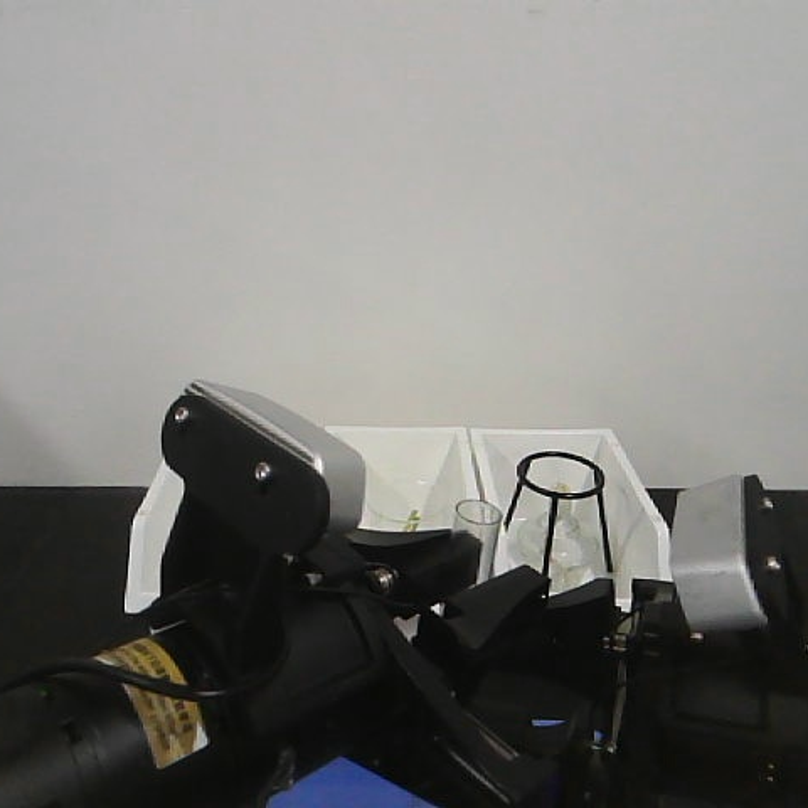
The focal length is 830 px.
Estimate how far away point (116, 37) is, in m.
0.80
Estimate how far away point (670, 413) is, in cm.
96.3
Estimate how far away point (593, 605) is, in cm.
35.2
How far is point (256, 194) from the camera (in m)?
0.85
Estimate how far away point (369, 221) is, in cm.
87.0
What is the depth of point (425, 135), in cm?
83.3
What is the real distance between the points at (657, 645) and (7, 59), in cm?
80.5
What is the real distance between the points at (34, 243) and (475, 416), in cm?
52.1
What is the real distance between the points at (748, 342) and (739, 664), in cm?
72.0
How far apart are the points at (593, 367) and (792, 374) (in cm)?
22.8
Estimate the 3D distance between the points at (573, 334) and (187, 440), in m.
0.72
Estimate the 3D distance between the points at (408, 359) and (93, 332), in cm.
35.2
